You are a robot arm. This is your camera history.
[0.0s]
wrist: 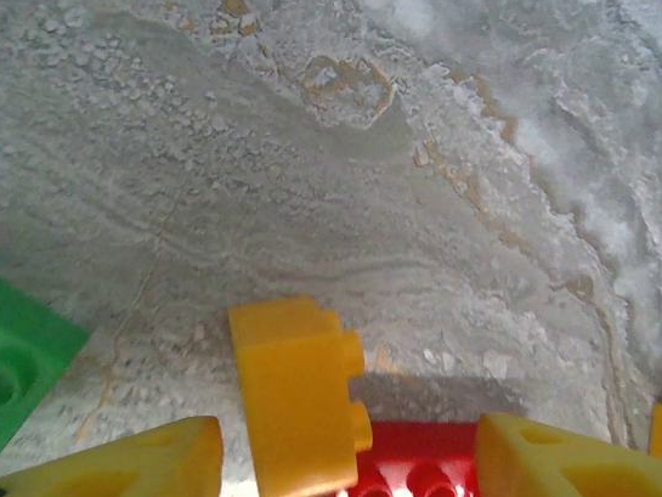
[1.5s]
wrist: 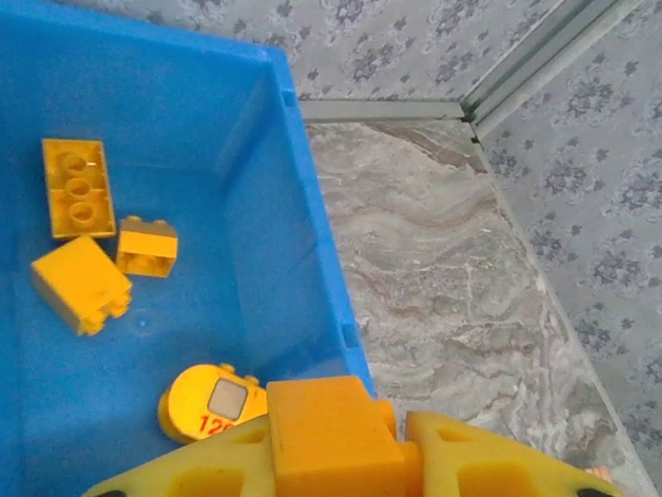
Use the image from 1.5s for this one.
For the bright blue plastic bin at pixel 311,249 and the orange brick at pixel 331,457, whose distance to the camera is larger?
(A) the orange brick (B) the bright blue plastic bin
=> (B)
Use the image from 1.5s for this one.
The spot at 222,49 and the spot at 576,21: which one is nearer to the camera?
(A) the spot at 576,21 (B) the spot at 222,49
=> (B)
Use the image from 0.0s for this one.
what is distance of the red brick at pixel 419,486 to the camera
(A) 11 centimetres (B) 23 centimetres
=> (A)
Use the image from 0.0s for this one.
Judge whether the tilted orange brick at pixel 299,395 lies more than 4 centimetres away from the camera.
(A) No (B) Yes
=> (B)
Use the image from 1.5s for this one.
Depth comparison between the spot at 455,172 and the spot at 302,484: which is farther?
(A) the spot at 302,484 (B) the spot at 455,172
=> (B)
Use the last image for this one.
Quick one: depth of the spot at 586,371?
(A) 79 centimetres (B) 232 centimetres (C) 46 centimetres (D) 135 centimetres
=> (C)
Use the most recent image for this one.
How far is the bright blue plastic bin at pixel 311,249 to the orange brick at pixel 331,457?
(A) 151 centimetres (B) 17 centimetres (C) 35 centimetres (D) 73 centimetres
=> (B)
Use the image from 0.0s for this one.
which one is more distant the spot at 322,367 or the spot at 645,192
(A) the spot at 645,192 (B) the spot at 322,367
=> (A)
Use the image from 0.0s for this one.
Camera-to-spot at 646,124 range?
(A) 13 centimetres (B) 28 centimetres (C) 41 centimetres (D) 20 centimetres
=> (A)
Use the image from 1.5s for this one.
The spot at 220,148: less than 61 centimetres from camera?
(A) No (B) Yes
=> (B)
